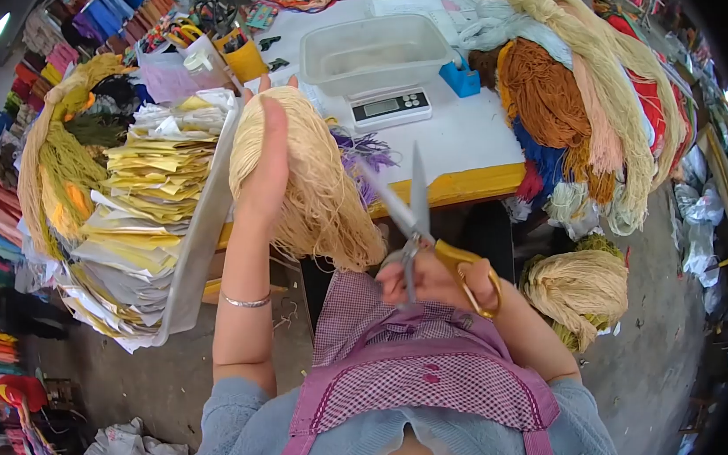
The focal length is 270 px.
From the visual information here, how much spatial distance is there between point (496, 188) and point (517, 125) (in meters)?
0.129

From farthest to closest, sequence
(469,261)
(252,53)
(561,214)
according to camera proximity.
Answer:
(252,53)
(561,214)
(469,261)

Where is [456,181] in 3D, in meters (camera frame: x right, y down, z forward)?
(0.155, -0.076, 0.432)

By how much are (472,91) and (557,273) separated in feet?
1.830

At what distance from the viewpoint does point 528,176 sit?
16.33 inches

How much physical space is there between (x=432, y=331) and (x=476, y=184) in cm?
26.1

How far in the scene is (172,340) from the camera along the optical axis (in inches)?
39.62

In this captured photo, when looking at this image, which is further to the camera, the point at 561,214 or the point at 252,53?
the point at 252,53

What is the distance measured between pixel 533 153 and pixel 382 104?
0.294 metres

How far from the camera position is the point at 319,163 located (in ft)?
0.853

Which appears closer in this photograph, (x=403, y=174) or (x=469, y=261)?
(x=469, y=261)

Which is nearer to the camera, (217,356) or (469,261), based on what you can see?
(469,261)

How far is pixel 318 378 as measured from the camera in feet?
0.900

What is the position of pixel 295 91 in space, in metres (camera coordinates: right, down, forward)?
(-0.069, -0.145, 0.257)

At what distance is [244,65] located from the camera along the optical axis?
1.694 feet

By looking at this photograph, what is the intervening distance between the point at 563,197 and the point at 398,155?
32.6 centimetres

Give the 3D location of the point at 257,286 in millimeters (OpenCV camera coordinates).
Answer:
(-118, 66, 281)

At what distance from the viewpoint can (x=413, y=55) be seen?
1.584 feet

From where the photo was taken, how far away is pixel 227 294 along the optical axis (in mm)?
275

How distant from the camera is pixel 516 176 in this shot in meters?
0.427

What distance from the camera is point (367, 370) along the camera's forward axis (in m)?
0.270

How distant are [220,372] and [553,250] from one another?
1.156 m

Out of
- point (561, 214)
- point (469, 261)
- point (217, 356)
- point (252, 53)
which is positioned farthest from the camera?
point (252, 53)
